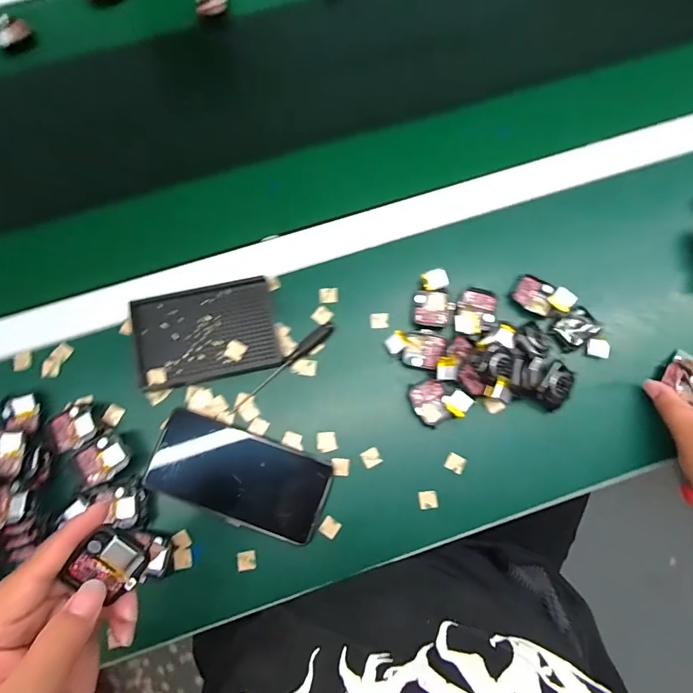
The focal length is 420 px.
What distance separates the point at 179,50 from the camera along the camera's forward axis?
77.1 cm

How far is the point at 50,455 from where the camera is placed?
388mm

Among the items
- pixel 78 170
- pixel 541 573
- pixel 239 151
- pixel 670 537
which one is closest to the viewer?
pixel 541 573

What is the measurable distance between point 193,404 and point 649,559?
0.740m

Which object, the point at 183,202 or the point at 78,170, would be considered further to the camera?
the point at 78,170

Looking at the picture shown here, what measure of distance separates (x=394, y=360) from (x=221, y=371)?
6.68 inches

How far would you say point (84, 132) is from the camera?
0.576 metres

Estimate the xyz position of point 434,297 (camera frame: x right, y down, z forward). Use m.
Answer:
(0.090, -0.051, 0.427)

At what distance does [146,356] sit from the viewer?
403mm

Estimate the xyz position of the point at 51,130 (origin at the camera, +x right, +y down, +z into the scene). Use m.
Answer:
(-0.374, -0.274, 0.529)

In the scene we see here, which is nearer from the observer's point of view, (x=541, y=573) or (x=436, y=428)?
(x=436, y=428)

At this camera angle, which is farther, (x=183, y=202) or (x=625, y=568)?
(x=625, y=568)

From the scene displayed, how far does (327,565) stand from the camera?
38.1 centimetres

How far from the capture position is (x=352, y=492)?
395 millimetres

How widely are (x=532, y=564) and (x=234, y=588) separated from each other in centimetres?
31.9

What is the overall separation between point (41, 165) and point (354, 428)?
49.5 cm

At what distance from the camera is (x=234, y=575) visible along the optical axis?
0.382m

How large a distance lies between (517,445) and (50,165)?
0.639 metres

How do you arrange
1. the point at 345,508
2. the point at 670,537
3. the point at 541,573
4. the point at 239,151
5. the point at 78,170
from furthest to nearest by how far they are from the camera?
1. the point at 239,151
2. the point at 670,537
3. the point at 78,170
4. the point at 541,573
5. the point at 345,508

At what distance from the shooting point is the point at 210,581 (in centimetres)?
38.0

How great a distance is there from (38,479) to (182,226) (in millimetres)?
308

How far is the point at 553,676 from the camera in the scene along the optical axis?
23.6cm

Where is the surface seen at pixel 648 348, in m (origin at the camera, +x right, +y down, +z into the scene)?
(0.309, 0.002, 0.427)
